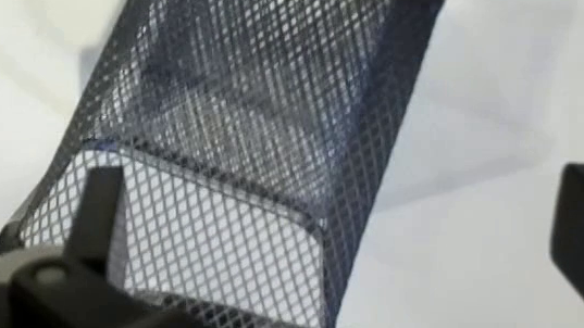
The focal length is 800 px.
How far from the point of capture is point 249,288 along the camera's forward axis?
1.048 ft

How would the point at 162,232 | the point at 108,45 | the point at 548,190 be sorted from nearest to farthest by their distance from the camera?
the point at 108,45, the point at 548,190, the point at 162,232

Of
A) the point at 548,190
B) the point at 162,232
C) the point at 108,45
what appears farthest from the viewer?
the point at 162,232

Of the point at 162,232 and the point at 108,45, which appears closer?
the point at 108,45

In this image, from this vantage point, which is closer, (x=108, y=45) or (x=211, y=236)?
(x=108, y=45)

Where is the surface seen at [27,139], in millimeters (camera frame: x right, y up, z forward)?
(-101, 9, 294)

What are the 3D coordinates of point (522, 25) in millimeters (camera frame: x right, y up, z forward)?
(72, 44, 262)

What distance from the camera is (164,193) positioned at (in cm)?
30.2

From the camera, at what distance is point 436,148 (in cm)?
28.6

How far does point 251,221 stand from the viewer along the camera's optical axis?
0.304 m

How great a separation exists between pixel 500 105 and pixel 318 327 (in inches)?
4.53

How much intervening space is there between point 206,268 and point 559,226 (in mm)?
176

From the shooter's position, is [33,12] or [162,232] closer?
[33,12]

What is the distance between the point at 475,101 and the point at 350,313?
0.101 meters

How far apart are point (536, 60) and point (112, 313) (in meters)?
0.200

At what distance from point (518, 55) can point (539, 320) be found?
0.361 ft

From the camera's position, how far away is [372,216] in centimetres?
30.1

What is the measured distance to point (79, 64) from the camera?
0.909 ft

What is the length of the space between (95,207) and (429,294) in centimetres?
20.5

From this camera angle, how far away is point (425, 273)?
31.3 centimetres

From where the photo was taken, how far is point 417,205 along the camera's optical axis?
298 millimetres

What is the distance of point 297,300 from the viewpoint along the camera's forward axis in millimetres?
321

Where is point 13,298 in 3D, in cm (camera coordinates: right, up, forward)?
(-3.9, -1.9, 10.9)
